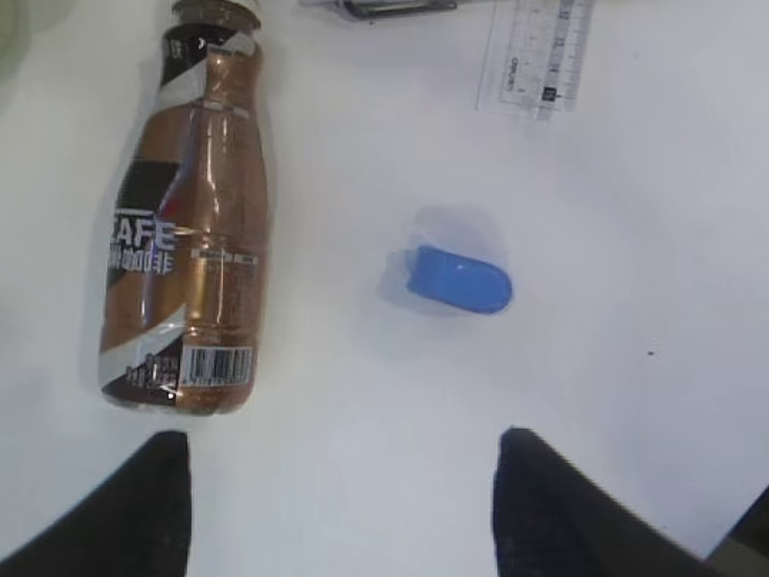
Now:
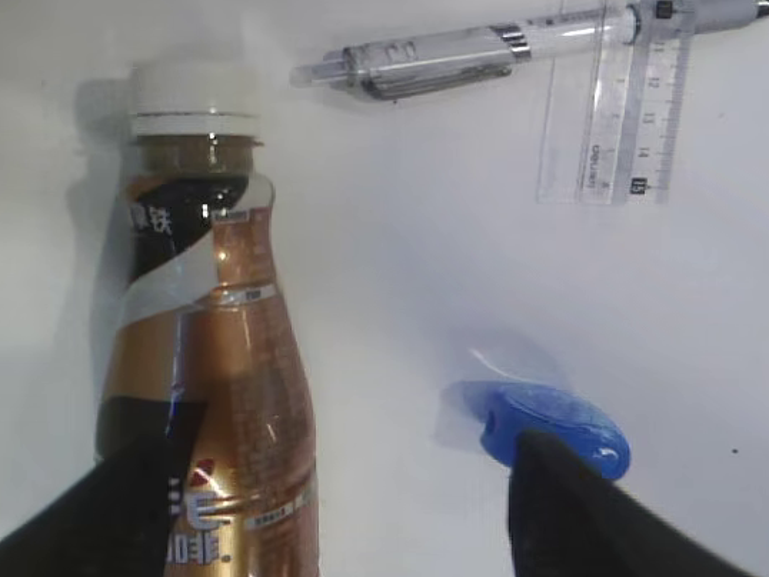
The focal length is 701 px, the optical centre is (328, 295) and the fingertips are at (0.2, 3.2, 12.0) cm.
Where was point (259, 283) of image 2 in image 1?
[235, 104]
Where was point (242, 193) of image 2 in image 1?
[231, 36]
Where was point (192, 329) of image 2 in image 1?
[184, 118]
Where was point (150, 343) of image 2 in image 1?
[160, 127]
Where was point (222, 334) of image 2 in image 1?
[203, 125]
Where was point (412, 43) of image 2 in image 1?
out of view
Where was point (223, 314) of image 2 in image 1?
[206, 113]
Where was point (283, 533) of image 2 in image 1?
[221, 272]
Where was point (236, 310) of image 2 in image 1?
[216, 113]
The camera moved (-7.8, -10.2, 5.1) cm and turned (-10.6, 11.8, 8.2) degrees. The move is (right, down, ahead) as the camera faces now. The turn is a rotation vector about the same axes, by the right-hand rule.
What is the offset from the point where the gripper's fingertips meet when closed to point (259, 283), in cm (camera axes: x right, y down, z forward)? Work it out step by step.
In image 1: (235, 104)
Lens distortion: small
With the camera's turn undone = (235, 104) rotated by (10.6, -11.8, -8.2) degrees = (28, -31)
Shift in y = -31 − 283 = -314 px
Pixels from centre = -31 − 295 = -326 px
Depth = (focal length × move down − pixels from centre × move ahead) ÷ shift = (701 × (-10.2) − (-326) × 5.1) ÷ (-314) = (-7150.2 − (-1662.6)) ÷ (-314) = -5487.6 ÷ (-314) = 17.5 cm
Right of the camera = (x − centre x) × depth ÷ focal length = (259 − 328) × 17.5 ÷ 701 = -1.7 cm
Down from the camera = (y − centre y) × depth ÷ focal length = (283 − 295) × 17.5 ÷ 701 = -0.3 cm
From the fingertips = (right, down, depth) − fingertips = (-1.7, -0.3, 17.5) − (0.2, 3.2, 12.0) = (-1.9, -3.5, 5.5) cm
If I closed now, would that point be between the fingertips? no
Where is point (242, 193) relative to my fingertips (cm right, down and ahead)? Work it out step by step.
In image 1: (231, 36)
Lens distortion: small
With the camera's turn undone = (231, 36) rotated by (10.6, -11.8, -8.2) degrees = (7, -115)
Shift in y = -115 − 193 = -308 px
Pixels from centre = -115 − 295 = -410 px
Depth = (focal length × move down − pixels from centre × move ahead) ÷ shift = (701 × (-10.2) − (-410) × 5.1) ÷ (-308) = (-7150.2 − (-2091)) ÷ (-308) = -5059.2 ÷ (-308) = 16.4 cm
Right of the camera = (x − centre x) × depth ÷ focal length = (242 − 328) × 16.4 ÷ 701 = -2.0 cm
Down from the camera = (y − centre y) × depth ÷ focal length = (193 − 295) × 16.4 ÷ 701 = -2.4 cm
From the fingertips = (right, down, depth) − fingertips = (-2.0, -2.4, 16.4) − (0.2, 3.2, 12.0) = (-2.2, -5.6, 4.4) cm
If I closed now, would that point be between the fingertips? no
